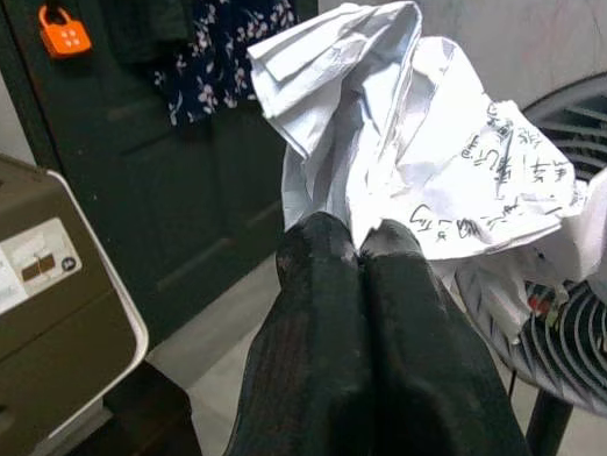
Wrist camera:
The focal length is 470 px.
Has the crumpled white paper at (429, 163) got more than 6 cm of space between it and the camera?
Yes
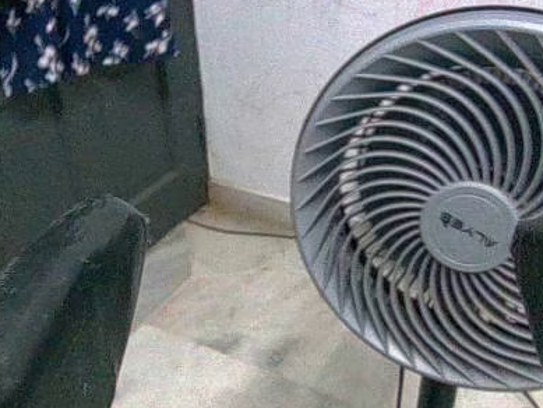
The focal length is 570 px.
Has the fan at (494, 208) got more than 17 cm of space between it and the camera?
Yes
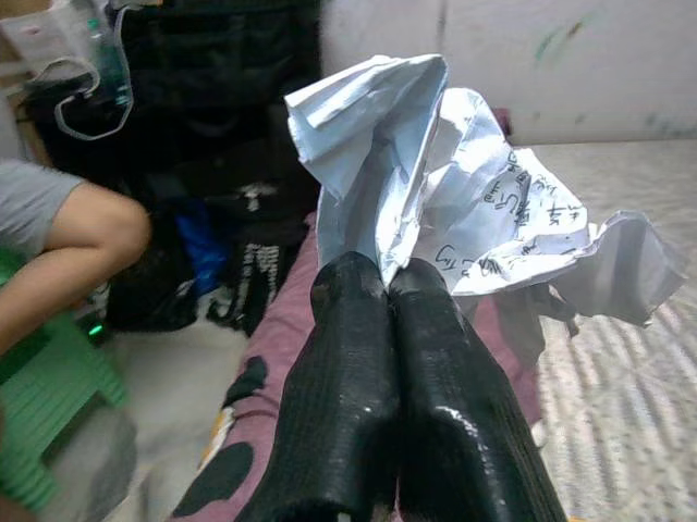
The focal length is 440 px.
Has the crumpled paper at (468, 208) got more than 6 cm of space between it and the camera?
Yes
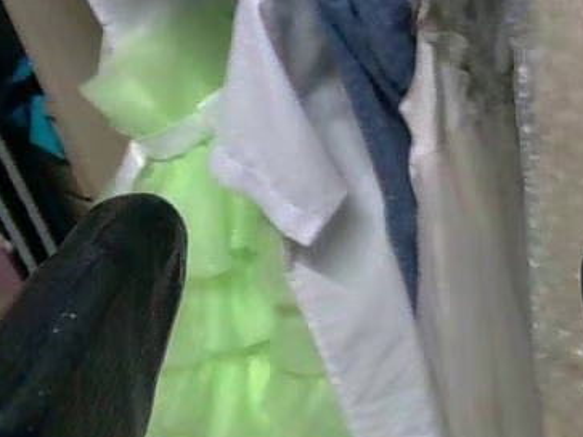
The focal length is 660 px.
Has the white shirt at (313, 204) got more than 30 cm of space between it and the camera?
Yes
